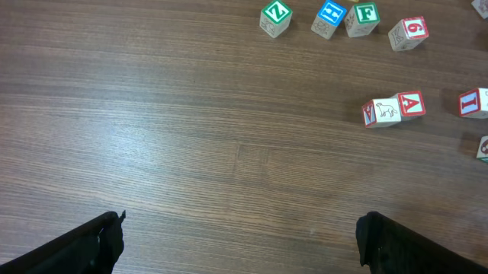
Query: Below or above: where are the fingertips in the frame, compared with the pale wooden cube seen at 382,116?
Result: Below.
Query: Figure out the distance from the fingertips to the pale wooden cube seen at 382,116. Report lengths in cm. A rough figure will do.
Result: 26 cm.
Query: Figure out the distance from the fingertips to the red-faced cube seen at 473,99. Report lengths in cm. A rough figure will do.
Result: 36 cm.
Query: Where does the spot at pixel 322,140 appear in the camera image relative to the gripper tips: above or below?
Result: Above.
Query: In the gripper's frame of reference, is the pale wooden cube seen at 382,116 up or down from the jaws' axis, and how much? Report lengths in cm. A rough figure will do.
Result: 3 cm down.
